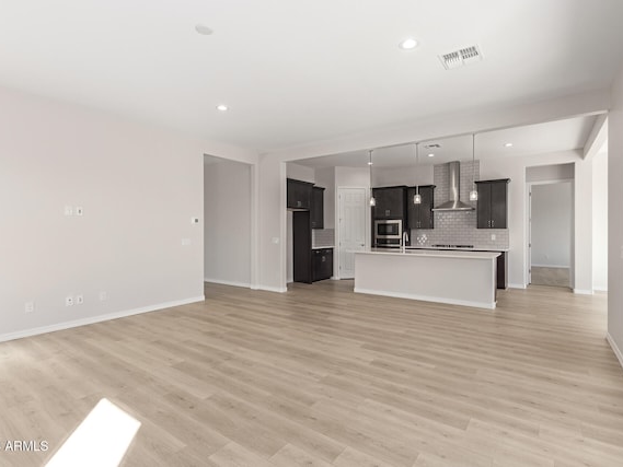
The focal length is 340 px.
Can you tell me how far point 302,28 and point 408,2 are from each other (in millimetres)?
861

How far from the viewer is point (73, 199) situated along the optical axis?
467cm

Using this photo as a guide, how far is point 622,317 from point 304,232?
621 centimetres

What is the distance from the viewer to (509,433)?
2099mm

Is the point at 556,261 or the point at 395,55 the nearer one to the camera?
the point at 395,55

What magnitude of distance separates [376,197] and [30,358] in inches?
289

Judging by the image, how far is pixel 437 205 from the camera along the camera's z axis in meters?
8.42

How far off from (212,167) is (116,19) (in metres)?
5.92

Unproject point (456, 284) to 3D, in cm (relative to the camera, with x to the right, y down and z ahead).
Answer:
(252, 90, 586)

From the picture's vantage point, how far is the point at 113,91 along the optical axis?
4.16 m

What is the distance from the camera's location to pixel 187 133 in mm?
5985

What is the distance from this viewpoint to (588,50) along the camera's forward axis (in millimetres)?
3091

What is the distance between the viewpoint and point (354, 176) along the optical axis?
9.02 meters

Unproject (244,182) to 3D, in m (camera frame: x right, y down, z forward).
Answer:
(-1.52, -1.18, 7.83)

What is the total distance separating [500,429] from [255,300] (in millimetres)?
4740

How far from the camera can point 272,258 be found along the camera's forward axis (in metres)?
7.33

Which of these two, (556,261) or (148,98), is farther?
(556,261)

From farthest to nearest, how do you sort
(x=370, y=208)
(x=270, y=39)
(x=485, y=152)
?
(x=370, y=208)
(x=485, y=152)
(x=270, y=39)

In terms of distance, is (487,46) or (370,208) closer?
(487,46)

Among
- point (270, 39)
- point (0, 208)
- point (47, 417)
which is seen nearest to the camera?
point (47, 417)

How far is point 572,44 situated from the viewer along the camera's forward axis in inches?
118

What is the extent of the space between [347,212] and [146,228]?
16.7ft

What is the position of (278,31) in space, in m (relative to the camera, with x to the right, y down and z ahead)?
(-0.27, -1.70, 2.86)
